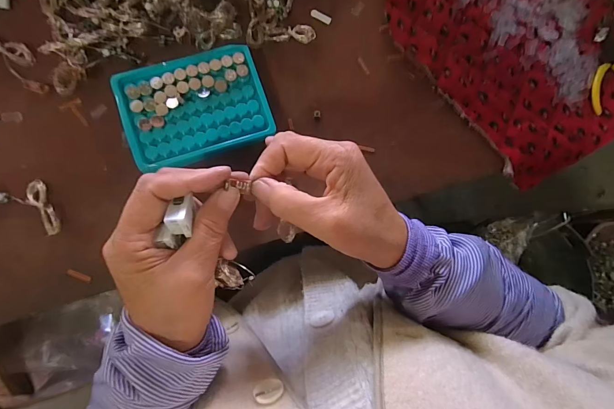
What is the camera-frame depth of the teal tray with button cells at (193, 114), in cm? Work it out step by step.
Edge pixels: (122, 129), (263, 88)
Actual size parallel to the image plane ≈ 14.6 cm
Apparent size = sqrt((263 - 122)^2 + (129 - 88)^2) = 147 px
Focal length ≈ 340 px
Depth = focal length * actual size / apparent size = 340 * 14.6 / 147 = 33.8 cm
